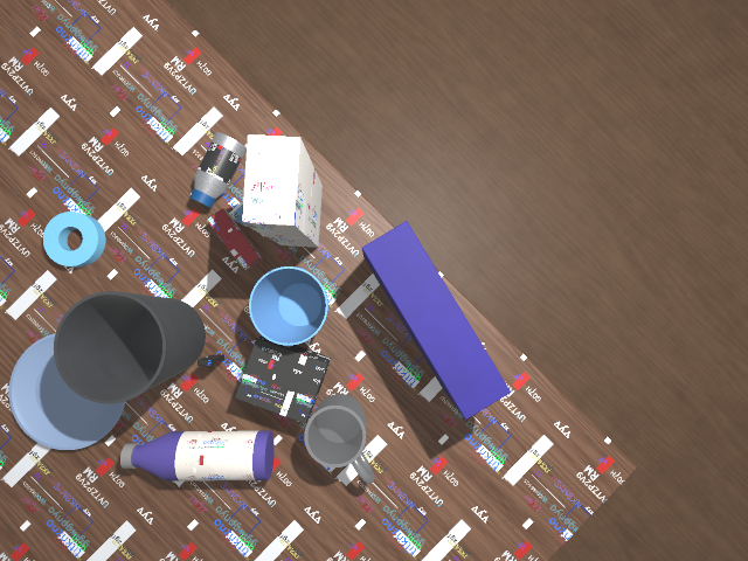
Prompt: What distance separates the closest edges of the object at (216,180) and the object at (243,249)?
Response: 0.011 m

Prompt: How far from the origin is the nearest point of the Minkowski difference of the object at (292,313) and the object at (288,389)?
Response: 0.009 m

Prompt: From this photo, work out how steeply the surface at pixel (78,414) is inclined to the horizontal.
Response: 0 deg

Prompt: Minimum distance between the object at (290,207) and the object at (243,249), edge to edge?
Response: 0.030 m

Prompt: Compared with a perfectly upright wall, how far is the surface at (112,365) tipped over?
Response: 3 deg

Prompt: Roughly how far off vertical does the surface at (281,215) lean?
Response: 90 deg

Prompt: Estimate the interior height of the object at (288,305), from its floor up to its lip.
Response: 0.091 m

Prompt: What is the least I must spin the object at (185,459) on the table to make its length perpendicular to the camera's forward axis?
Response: 0 deg

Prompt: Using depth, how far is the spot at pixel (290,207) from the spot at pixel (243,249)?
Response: 0.201 m

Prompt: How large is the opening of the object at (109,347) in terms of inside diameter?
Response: 0.111 m

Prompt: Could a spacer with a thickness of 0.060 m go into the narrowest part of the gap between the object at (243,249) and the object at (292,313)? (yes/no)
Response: no

